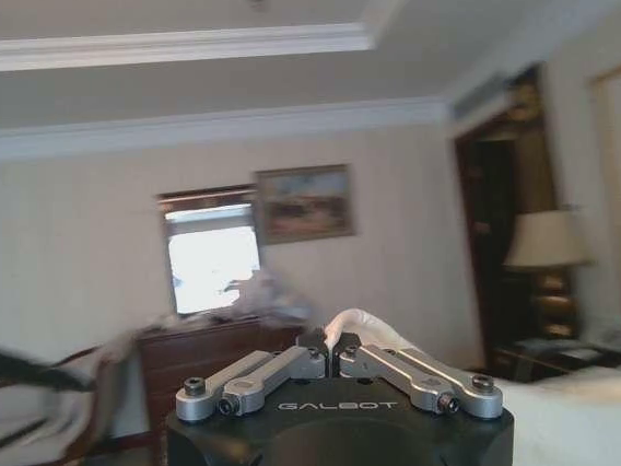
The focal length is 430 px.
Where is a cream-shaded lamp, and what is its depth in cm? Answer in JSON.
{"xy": [547, 241], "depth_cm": 235.7}
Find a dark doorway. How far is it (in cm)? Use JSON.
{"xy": [491, 247], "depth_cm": 362.8}
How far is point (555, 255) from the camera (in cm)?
231.5
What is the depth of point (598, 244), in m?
2.396
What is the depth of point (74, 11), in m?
2.128
